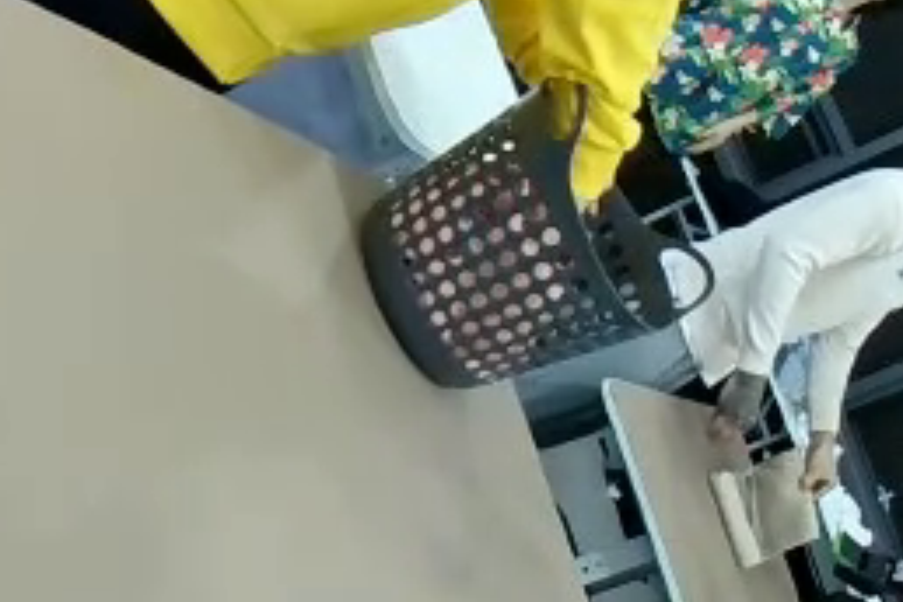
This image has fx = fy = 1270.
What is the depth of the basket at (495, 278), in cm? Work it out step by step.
Real size ≈ 20.6 cm
Edge pixels: (450, 153), (586, 352)
Apparent size = √((586 − 450)² + (352 − 153)²) = 241 px
Depth = focal length × real size / apparent size = 1270 × 20.6 / 241 = 108.6 cm
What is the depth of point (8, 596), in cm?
56.8
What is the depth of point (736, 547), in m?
2.409
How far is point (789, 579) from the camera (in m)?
2.786
